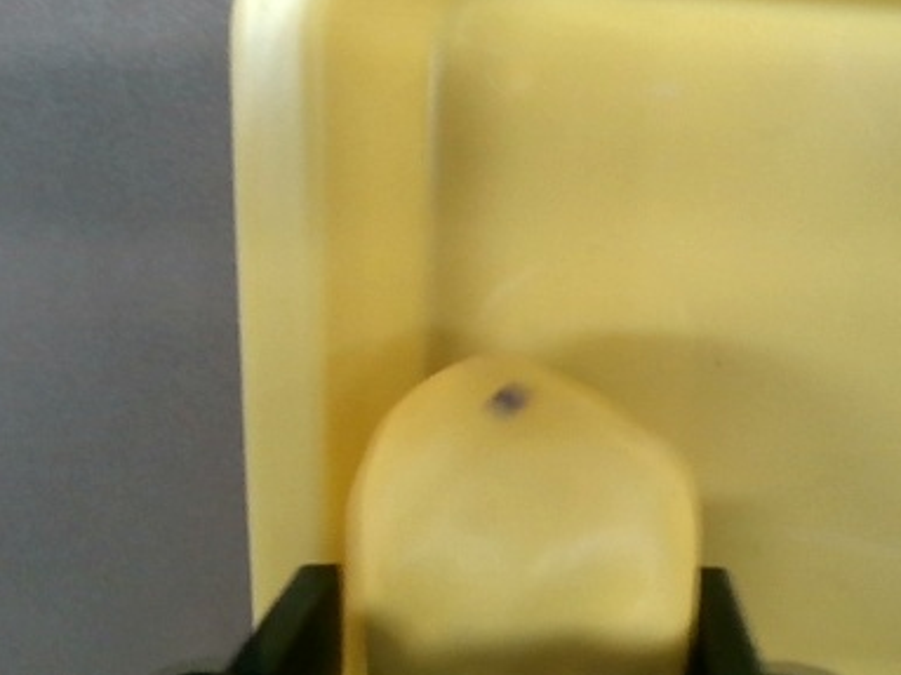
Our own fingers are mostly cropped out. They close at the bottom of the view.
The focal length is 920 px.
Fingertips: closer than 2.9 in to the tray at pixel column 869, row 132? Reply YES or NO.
NO.

